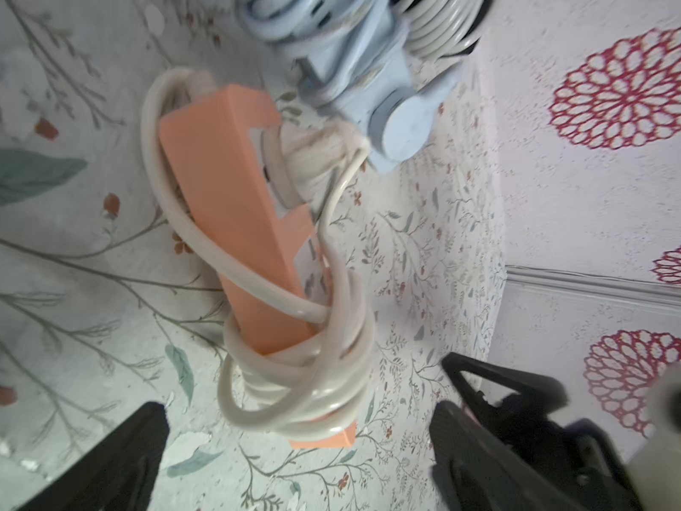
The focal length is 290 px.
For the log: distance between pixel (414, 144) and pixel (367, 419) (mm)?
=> Looks like 230 millimeters.
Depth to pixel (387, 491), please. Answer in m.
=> I'd say 0.329 meters.
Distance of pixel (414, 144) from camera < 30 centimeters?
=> yes
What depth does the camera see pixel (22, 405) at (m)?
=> I'd estimate 0.086 meters.
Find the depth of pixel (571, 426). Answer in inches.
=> Around 8.6 inches.
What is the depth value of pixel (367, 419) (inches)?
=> Depth: 10.8 inches.
